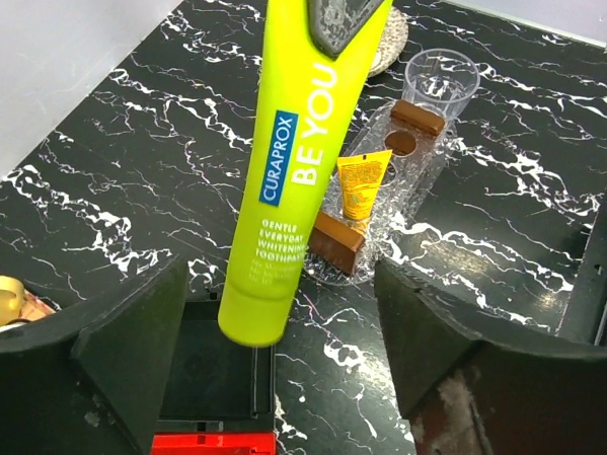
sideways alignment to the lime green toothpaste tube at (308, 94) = right 0.4 inches
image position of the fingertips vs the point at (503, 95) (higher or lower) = lower
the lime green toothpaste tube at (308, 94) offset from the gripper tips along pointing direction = 1.2 inches
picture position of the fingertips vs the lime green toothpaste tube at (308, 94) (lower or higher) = lower
